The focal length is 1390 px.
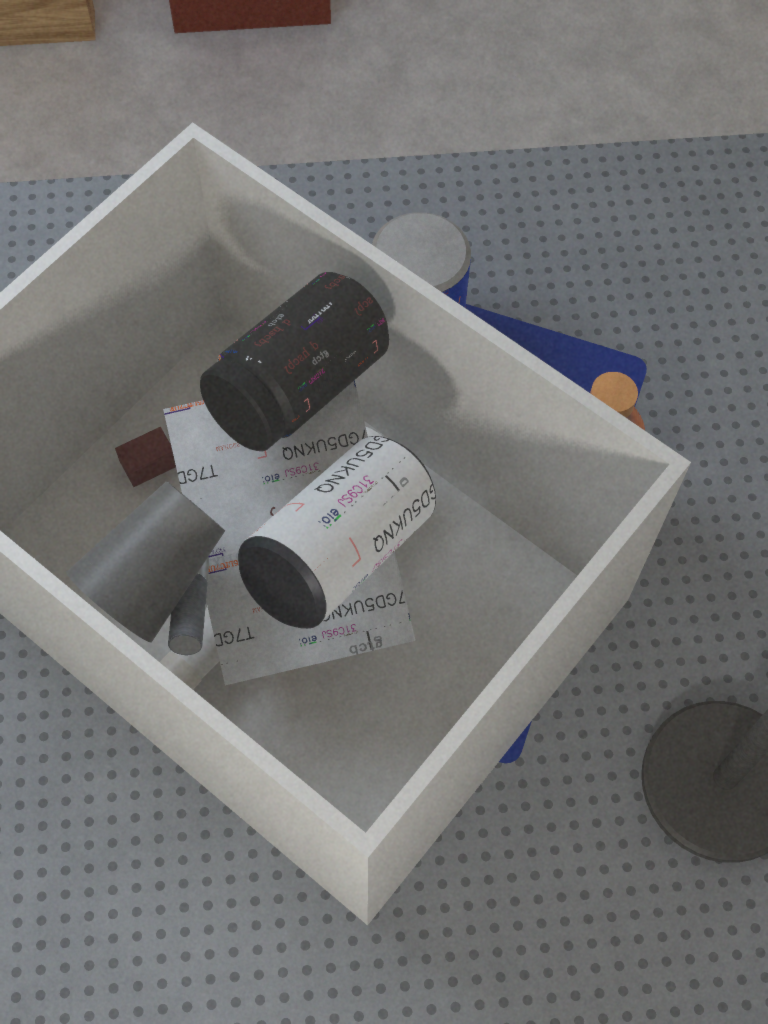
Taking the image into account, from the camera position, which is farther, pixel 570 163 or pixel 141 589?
pixel 570 163

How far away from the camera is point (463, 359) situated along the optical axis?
0.900 meters

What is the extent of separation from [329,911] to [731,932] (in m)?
0.267

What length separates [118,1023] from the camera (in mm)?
894

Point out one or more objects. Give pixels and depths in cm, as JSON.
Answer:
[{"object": "block", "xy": [146, 456], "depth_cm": 103.9}, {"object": "can", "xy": [336, 532], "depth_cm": 81.2}]

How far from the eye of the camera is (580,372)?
110.6 cm

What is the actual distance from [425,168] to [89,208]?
286 mm

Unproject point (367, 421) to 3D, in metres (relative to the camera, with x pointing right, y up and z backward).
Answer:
(-0.013, 0.070, -1.078)

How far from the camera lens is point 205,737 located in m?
0.792

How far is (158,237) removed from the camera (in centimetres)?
96.4

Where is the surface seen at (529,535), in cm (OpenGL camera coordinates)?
(10.8, -1.7, -103.2)

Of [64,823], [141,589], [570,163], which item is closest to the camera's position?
[141,589]

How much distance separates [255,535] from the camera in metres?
0.811

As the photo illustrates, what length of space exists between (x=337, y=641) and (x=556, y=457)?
187 millimetres

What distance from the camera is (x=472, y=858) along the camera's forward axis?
94.1 centimetres

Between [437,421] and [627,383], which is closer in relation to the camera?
[627,383]

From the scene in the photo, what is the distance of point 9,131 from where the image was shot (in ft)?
7.593

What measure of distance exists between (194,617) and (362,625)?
0.115m
